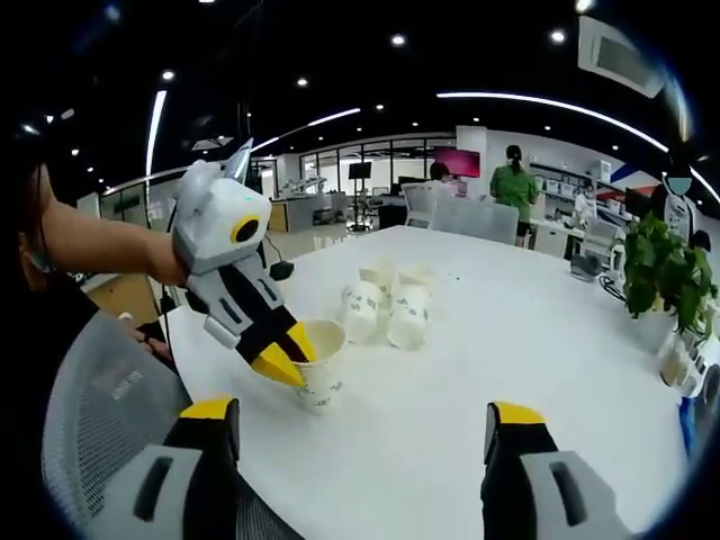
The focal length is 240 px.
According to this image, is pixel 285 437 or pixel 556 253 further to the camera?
pixel 556 253

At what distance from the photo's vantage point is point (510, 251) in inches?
34.32

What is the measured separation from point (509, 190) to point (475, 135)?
10.813ft

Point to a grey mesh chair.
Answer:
(101, 416)

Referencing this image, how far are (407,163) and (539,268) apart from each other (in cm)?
544.9

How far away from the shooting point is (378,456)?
19.4cm

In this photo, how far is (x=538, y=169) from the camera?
3396 millimetres

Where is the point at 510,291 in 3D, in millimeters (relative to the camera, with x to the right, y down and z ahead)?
(381, 4, 520)

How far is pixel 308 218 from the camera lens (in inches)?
204.04

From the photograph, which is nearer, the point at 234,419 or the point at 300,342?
the point at 234,419

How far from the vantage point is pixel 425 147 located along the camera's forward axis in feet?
16.072

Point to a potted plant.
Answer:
(664, 270)

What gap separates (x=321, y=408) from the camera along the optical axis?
24.1 cm

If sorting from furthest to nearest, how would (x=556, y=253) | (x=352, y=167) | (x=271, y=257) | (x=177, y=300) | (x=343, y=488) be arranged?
(x=352, y=167)
(x=271, y=257)
(x=556, y=253)
(x=177, y=300)
(x=343, y=488)

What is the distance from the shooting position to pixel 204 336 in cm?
37.5

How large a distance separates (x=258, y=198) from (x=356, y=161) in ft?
20.149

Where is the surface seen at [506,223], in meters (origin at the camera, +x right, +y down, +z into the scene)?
(0.708, -0.325, 0.962)

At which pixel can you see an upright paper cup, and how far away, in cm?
(321, 371), 20.3 cm

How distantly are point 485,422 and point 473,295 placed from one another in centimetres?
34.5

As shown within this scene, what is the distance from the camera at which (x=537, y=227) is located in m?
2.028
